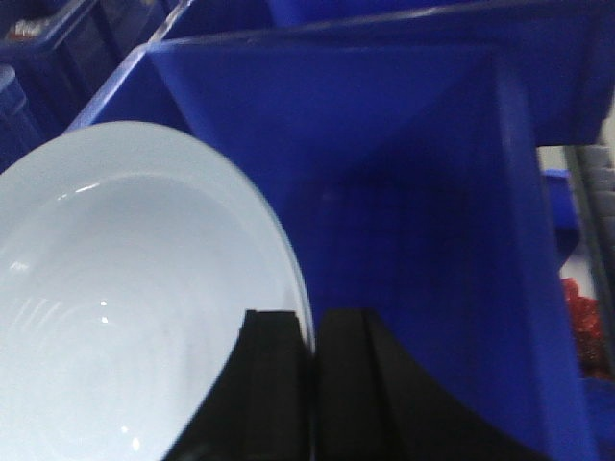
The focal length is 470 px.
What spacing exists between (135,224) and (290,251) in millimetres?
61

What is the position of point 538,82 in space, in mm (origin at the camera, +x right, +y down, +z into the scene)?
(222, -127, 459)

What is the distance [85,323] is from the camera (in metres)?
0.161

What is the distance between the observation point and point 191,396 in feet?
0.492

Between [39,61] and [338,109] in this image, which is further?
[39,61]

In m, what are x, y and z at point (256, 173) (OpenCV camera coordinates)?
(-0.060, -0.049, 0.563)

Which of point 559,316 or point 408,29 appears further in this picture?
point 408,29

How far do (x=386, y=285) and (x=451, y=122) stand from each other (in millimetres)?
169

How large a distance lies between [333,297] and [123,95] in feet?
0.907

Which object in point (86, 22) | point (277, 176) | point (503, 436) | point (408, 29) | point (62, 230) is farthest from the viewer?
point (86, 22)

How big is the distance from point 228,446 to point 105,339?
0.102 metres

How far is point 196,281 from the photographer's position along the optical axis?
15.2cm

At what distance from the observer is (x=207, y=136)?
536 millimetres

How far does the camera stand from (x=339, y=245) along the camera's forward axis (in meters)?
0.507

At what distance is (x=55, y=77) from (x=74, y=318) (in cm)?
51.4

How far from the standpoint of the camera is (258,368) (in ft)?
0.304

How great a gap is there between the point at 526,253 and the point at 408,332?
190 mm

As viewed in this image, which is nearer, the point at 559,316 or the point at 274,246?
the point at 274,246

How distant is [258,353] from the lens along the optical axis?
97 millimetres

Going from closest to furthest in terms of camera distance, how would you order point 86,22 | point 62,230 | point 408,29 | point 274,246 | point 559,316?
point 274,246, point 62,230, point 559,316, point 408,29, point 86,22

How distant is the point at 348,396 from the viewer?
3.39 inches

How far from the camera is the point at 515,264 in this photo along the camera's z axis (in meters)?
0.262

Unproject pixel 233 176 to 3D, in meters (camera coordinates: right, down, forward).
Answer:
(-0.022, -0.012, 0.146)
